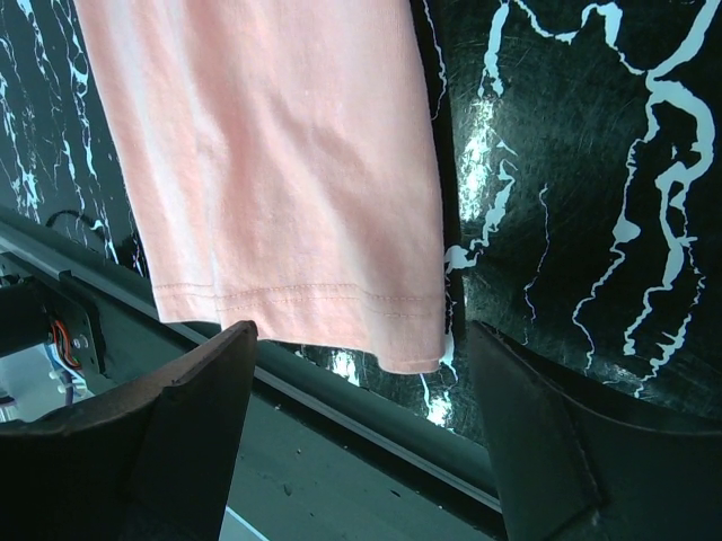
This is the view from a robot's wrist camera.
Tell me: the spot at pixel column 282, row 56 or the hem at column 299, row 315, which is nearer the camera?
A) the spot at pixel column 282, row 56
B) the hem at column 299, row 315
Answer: A
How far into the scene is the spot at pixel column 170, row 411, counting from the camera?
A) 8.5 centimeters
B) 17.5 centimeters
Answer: A
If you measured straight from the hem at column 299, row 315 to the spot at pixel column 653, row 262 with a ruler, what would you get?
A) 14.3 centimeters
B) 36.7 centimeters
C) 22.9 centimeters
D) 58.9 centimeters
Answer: A
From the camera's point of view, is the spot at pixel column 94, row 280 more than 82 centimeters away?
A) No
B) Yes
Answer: A
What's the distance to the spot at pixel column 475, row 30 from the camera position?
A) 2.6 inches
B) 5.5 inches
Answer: B
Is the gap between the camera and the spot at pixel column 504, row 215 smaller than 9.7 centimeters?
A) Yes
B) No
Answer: B
